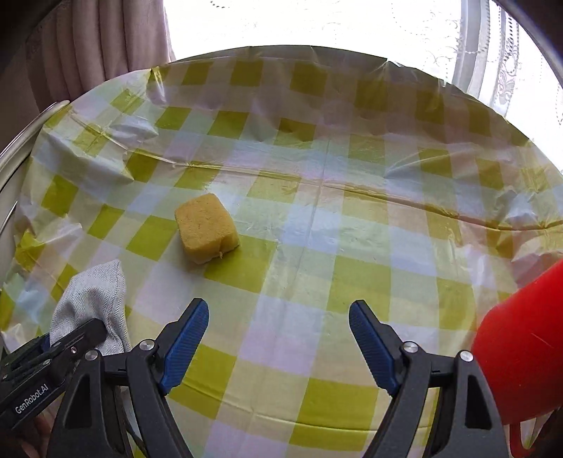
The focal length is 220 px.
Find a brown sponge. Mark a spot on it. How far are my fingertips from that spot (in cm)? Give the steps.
Where the fingertips would meet: at (279, 303), depth ≈ 12.9 cm
Brown sponge: at (208, 231), depth ≈ 18.1 cm
Ahead = object depth - fingertip depth = 18.1 - 12.9 = 5.2 cm
Right of the fingertips ≈ -6.1 cm
Down from the fingertips ≈ -4.7 cm
Straight-line distance = √(ahead² + right² + down²) = √(5.2² + (-6.1)² + (-4.7)²) = 9.3 cm
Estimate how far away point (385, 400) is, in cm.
11.7
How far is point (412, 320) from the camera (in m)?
0.154
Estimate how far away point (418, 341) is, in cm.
14.2
